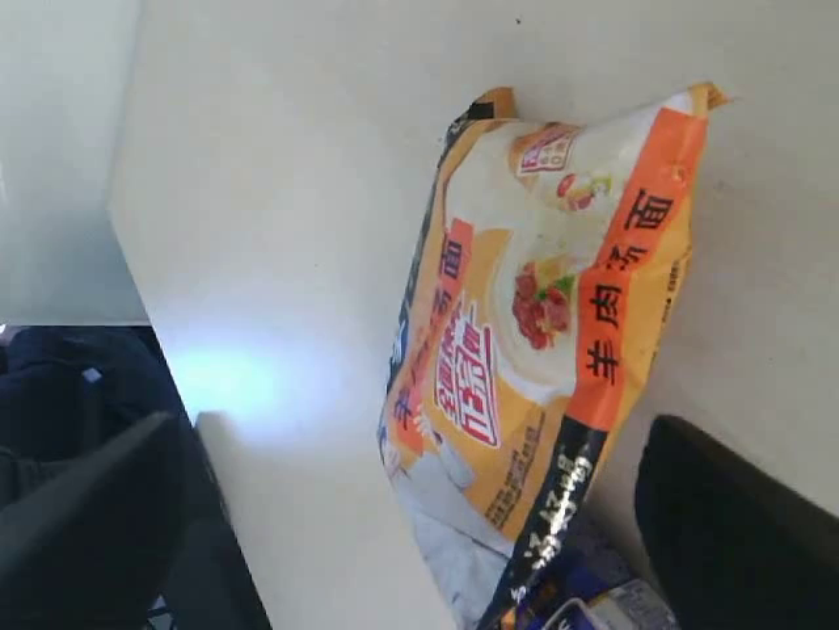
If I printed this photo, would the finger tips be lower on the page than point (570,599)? no
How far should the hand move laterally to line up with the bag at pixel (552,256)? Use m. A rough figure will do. right: 0.04 metres
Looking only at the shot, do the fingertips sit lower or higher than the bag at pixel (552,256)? lower
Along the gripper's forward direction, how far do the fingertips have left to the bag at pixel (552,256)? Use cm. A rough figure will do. 6 centimetres
